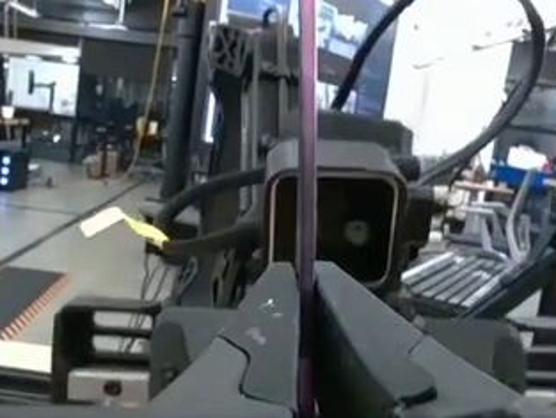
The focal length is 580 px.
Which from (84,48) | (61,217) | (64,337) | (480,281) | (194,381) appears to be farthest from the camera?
(84,48)

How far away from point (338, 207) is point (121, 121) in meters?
5.936

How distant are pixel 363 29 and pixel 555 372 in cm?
125.2

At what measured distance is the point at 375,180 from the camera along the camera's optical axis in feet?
0.661

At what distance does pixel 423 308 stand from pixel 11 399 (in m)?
0.571

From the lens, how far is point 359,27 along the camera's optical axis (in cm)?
133.4

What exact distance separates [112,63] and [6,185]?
162.9 centimetres

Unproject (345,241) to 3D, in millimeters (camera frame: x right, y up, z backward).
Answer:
(24, -11, -210)

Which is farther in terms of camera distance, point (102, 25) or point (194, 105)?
point (102, 25)

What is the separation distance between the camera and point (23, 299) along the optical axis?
3078 millimetres

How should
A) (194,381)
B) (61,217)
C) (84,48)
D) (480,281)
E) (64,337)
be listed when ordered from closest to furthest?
(194,381)
(64,337)
(480,281)
(61,217)
(84,48)

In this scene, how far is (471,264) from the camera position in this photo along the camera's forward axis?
46.92 inches

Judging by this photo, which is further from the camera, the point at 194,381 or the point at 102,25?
the point at 102,25

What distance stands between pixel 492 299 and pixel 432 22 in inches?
182.01

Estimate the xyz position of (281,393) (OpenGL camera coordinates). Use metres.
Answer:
(0.000, -0.020, -0.061)

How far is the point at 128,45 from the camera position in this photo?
572.6 cm

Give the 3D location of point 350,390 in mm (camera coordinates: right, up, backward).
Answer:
(9, -22, -72)

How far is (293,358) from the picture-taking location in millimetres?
70

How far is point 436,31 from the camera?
481.3 centimetres

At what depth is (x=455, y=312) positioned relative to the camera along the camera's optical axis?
2.817 feet

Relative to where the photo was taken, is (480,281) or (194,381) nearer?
(194,381)

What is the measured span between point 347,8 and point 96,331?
3.924ft

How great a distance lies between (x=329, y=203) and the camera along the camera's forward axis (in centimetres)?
20.4
